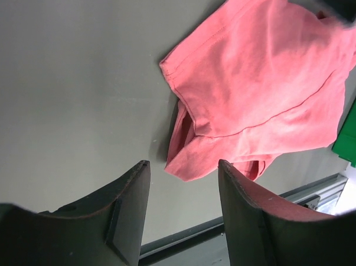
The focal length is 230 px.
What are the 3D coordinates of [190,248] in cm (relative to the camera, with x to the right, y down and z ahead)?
(1.9, 17.8, 35.0)

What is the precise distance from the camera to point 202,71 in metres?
0.224

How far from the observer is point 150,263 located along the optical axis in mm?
309

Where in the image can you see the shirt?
(267,88)

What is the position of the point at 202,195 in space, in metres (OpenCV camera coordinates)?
(0.035, 0.088, 0.321)

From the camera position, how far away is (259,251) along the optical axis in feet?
0.214

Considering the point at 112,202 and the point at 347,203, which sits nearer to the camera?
the point at 112,202

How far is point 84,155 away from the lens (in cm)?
20.1

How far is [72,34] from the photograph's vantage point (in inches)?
6.40

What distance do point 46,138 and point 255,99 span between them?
19.5cm

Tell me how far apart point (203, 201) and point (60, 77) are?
0.800ft

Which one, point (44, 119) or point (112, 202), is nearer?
point (112, 202)

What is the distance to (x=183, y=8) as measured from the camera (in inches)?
7.95

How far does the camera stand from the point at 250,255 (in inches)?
2.95

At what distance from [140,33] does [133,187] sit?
0.138m

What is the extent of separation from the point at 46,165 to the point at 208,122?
144mm

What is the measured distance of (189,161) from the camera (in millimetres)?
223
